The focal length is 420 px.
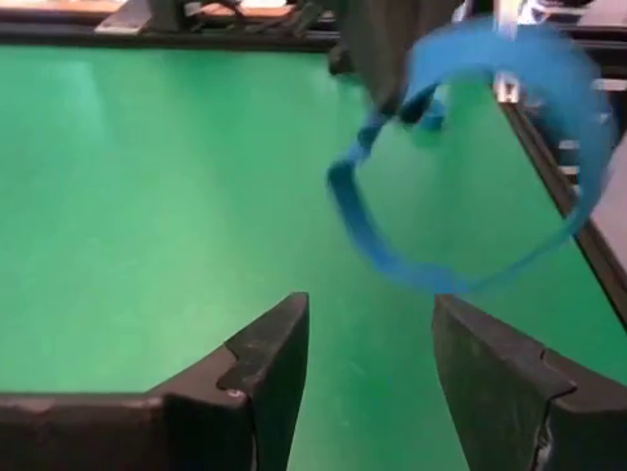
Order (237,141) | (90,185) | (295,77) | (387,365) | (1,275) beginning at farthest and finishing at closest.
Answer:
(295,77) → (237,141) → (90,185) → (1,275) → (387,365)

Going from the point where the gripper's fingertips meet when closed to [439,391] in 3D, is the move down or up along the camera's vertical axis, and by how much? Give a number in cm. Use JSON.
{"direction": "down", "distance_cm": 5.8}

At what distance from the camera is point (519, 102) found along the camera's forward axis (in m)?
0.418

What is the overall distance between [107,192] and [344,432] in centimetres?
24.1

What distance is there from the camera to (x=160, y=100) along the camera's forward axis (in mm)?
420

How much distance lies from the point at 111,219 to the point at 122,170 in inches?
2.23

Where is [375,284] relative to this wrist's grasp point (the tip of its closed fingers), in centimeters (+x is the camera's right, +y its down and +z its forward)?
(2.3, 1.0, 14.9)

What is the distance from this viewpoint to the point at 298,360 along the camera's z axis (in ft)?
0.280

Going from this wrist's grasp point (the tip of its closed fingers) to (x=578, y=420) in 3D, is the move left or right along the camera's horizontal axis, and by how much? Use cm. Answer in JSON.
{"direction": "right", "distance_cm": 1.8}

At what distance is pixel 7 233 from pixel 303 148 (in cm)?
22.1

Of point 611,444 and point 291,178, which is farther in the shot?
point 291,178

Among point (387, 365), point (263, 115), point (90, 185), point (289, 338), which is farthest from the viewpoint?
point (263, 115)

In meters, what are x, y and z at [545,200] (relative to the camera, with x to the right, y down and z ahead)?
(0.177, -0.026, 0.313)

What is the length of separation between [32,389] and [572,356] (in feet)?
0.924

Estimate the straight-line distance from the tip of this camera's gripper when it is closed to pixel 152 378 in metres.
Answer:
0.154

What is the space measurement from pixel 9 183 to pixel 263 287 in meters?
0.222

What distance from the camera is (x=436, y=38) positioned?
0.309 ft

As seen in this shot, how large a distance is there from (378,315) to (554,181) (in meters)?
0.197

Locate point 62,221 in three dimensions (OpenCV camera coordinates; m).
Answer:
(-0.173, -0.009, 0.298)

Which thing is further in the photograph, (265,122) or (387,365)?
(265,122)

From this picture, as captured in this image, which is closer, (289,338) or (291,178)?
(289,338)

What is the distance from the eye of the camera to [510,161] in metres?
0.349

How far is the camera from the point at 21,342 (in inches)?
9.13

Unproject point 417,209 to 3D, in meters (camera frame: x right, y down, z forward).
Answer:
(0.076, -0.019, 0.306)

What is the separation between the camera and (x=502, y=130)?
1.262ft

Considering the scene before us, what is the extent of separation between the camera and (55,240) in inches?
11.26

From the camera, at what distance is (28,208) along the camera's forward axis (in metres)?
0.308
